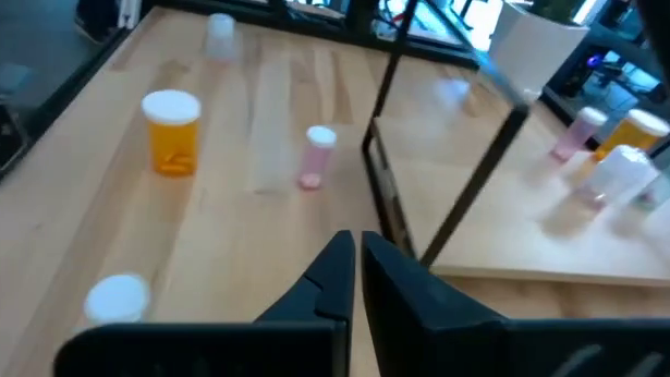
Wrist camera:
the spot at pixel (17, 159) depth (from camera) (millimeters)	288
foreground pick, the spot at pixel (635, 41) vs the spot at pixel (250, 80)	spot at pixel (250, 80)
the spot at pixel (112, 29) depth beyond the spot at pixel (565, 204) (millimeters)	132
